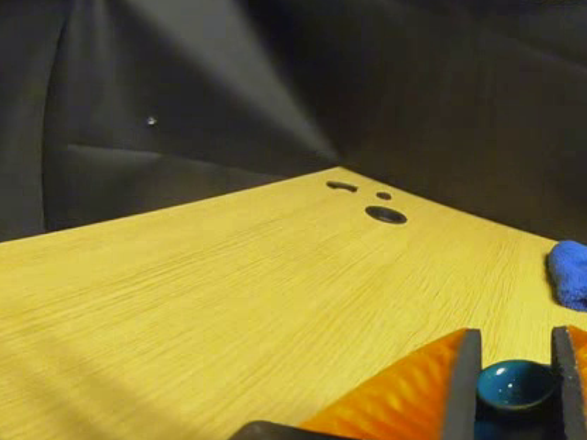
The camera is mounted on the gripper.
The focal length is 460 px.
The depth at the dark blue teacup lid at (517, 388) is 4.6in.
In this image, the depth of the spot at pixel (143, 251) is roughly 13.5in.
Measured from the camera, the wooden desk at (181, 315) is 11.1in away.
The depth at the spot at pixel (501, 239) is 21.3in.
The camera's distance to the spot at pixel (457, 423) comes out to 3.6in.
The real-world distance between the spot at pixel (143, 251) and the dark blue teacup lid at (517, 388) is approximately 11.5in.
